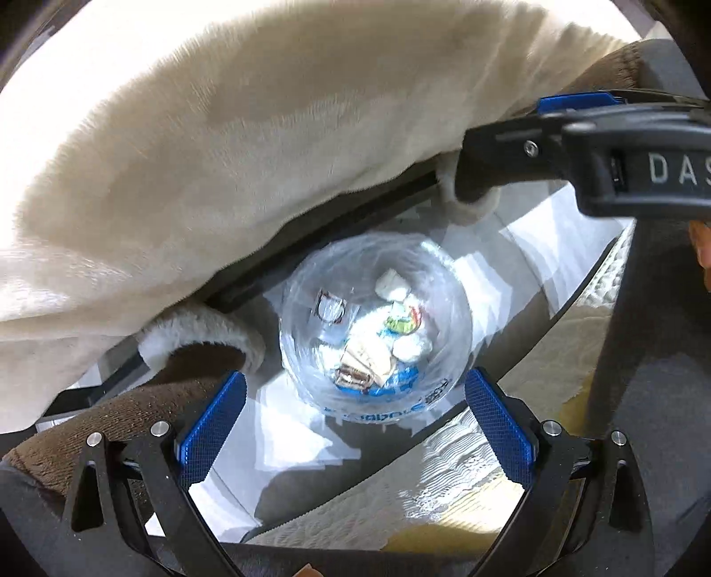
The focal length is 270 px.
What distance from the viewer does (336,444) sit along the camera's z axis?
44.2 centimetres

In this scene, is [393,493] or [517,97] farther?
[393,493]

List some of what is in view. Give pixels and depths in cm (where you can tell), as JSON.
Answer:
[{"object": "white blanket", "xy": [249, 147], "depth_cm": 10.7}, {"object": "clear bag", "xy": [376, 329]}]

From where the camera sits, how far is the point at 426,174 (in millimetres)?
422

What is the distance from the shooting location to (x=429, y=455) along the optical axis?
288mm

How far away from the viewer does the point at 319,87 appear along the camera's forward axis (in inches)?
3.78

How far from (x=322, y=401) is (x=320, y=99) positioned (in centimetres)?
29.0

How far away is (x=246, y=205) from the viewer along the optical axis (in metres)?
0.145

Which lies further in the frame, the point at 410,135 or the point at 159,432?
the point at 410,135

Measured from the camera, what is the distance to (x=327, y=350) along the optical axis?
16.66 inches

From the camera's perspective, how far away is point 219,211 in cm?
13.5

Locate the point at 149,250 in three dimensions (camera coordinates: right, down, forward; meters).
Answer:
(-0.111, -0.024, 0.114)

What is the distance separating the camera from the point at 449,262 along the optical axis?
1.092ft

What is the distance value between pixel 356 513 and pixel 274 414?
0.247 meters

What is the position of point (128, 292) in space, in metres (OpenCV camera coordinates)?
(-0.139, -0.002, 0.124)

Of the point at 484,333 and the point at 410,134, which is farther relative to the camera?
the point at 484,333

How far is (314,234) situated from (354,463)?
40.6 centimetres

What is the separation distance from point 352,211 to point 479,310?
0.973ft
